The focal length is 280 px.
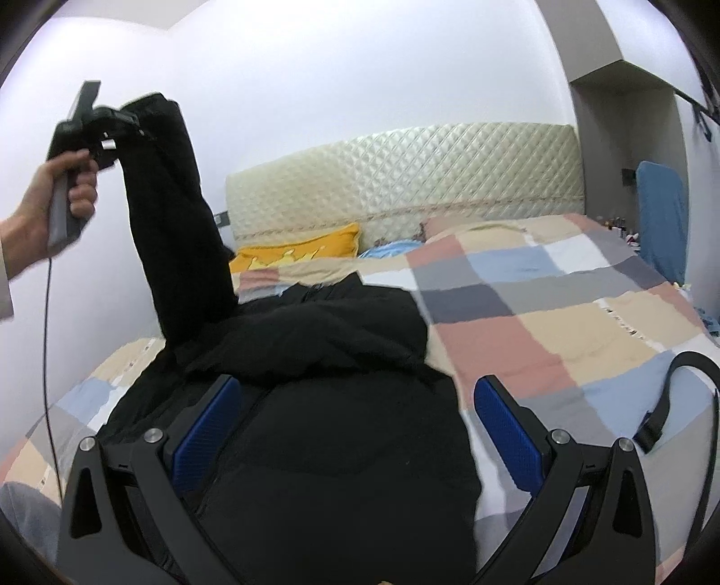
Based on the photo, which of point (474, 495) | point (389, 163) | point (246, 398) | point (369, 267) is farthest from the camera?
point (389, 163)

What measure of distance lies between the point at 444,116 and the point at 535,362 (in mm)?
1084

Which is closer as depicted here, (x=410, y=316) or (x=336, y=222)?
(x=410, y=316)

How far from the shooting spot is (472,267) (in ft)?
2.399

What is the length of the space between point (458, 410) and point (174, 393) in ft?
1.527

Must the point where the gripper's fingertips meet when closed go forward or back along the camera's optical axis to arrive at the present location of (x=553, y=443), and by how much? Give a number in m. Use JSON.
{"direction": "back", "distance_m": 0.070}

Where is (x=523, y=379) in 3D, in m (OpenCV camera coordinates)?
(0.244, 0.123, 0.343)

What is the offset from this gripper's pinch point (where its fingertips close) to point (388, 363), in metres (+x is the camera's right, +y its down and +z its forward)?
(0.041, 0.057, 0.245)

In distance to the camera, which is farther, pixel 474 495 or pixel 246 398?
pixel 246 398

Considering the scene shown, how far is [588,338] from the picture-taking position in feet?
1.221

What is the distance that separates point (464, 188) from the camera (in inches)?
39.78

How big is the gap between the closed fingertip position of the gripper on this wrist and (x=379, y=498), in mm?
161

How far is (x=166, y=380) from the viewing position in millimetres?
424

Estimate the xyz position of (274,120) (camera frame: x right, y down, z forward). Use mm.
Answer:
(-417, -879, 1139)

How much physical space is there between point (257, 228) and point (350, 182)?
1.698 feet

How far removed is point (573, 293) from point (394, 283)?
0.481m

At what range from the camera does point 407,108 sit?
3.290 feet

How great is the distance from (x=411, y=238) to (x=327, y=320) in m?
0.826

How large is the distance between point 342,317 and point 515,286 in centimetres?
45.9

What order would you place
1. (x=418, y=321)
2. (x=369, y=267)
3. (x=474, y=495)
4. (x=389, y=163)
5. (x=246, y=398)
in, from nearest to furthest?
1. (x=474, y=495)
2. (x=246, y=398)
3. (x=418, y=321)
4. (x=369, y=267)
5. (x=389, y=163)

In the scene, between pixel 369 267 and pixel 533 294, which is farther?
pixel 369 267

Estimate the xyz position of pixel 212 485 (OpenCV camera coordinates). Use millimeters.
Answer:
(-158, 206, 217)

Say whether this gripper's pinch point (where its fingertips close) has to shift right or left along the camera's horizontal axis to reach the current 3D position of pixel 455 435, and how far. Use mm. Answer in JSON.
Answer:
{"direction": "right", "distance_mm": 99}

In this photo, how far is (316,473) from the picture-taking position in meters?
0.235

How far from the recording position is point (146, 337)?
725 mm

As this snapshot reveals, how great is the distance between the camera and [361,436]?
0.281 meters

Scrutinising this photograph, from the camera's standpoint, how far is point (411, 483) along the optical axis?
0.213 meters
